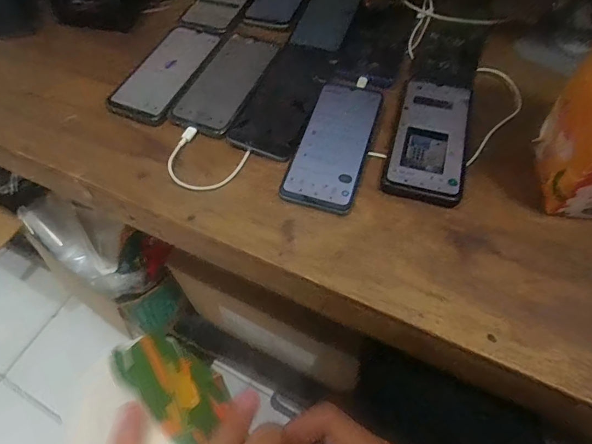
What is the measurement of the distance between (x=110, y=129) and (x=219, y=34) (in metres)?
0.20

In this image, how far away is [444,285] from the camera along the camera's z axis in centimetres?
37.1

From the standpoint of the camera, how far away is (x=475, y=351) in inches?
13.59

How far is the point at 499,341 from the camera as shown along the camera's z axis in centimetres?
34.7

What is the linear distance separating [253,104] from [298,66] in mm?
87

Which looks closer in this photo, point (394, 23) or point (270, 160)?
point (270, 160)

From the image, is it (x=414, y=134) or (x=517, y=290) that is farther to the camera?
(x=414, y=134)

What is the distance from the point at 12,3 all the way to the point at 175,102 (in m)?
0.30

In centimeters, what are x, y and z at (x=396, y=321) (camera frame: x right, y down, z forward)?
(8.7, 8.7, 36.4)

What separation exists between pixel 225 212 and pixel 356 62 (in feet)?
0.89

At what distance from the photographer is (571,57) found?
0.53m

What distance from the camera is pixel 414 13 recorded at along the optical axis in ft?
1.93

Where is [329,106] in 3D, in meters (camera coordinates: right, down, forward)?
(0.038, -0.133, 0.477)

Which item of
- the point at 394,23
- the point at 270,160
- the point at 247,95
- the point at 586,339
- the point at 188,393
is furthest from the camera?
the point at 394,23

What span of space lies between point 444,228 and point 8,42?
623 mm

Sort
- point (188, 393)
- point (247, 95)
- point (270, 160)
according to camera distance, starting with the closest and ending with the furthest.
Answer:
1. point (188, 393)
2. point (270, 160)
3. point (247, 95)

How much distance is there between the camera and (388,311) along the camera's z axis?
0.36 m

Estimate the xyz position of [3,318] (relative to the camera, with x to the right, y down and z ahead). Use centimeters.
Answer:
(-86.2, 28.3, 117.1)

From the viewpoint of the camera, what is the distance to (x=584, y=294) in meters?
0.36

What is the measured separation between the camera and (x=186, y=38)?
1.805 feet

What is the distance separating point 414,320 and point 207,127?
303mm

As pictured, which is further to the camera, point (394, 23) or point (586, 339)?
point (394, 23)

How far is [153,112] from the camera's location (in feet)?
1.59
